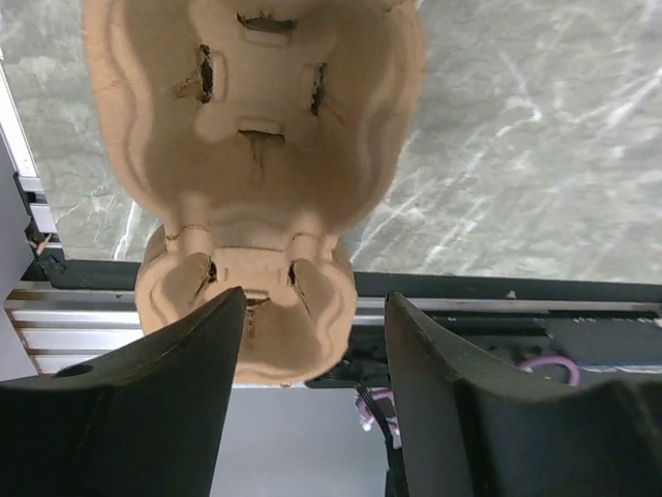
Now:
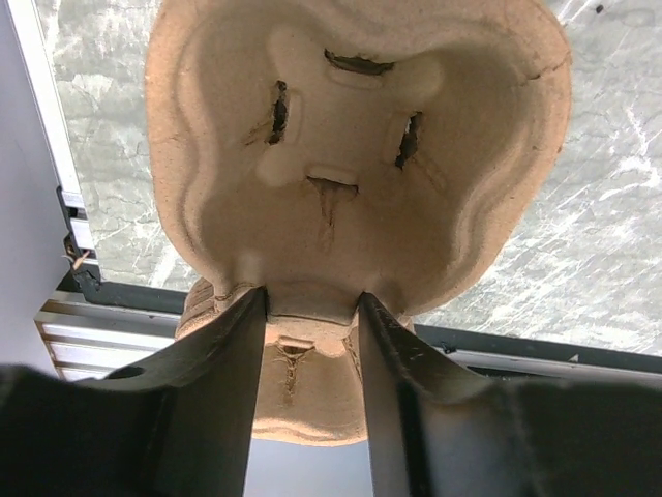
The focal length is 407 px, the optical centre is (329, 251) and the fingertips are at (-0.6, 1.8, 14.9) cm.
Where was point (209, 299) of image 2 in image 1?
[162, 243]
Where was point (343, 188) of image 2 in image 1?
[271, 138]
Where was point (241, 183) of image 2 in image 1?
[180, 137]
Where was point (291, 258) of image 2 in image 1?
[230, 199]
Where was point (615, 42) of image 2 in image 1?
out of view
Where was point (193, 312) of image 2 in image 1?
[150, 257]
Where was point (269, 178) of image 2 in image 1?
[206, 135]
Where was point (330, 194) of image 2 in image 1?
[260, 143]
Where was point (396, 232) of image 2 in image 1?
[318, 170]
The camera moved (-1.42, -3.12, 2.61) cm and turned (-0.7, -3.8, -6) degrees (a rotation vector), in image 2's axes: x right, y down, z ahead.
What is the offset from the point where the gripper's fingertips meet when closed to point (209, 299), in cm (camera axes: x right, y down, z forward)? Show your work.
In image 1: (162, 243)
Lens distortion: small
Corrected for the turn = (162, 243) rotated by (0.7, 3.8, 6) degrees = (195, 223)
Shift in y = 223 - 299 = -76 px
Pixels from centre = 223 - 251 = -28 px
Depth = (focal length · move down - pixels from centre · move ahead) / shift = (407 · (-3.12) - (-28) · 2.61) / (-76) = (-1269.84 - (-73.08)) / (-76) = -1196.76 / (-76) = 15.7 cm
Right of the camera = (x - centre x) · depth / focal length = (209 - 329) · 15.7 / 407 = -4.6 cm
Down from the camera = (y - centre y) · depth / focal length = (299 - 251) · 15.7 / 407 = 1.9 cm
Offset = (right, down, depth) - fingertips = (-4.6, 1.9, 15.7) - (-0.6, 1.8, 14.9) = (-4.0, 0.1, 0.8) cm
Between the fingers? maybe
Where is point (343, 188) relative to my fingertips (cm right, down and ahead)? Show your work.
In image 1: (271, 138)
Lens distortion: small
Corrected for the turn = (271, 138) rotated by (0.7, 3.8, 6) degrees = (310, 129)
Shift in y = 129 - 188 = -59 px
Pixels from centre = 129 - 251 = -122 px
Depth = (focal length · move down - pixels from centre · move ahead) / shift = (407 · (-3.12) - (-122) · 2.61) / (-59) = (-1269.84 - (-318.42)) / (-59) = -951.42 / (-59) = 16.1 cm
Right of the camera = (x - centre x) · depth / focal length = (343 - 329) · 16.1 / 407 = 0.6 cm
Down from the camera = (y - centre y) · depth / focal length = (188 - 251) · 16.1 / 407 = -2.5 cm
Offset = (right, down, depth) - fingertips = (0.6, -2.5, 16.1) - (-0.6, 1.8, 14.9) = (1.2, -4.3, 1.2) cm
Between the fingers? no
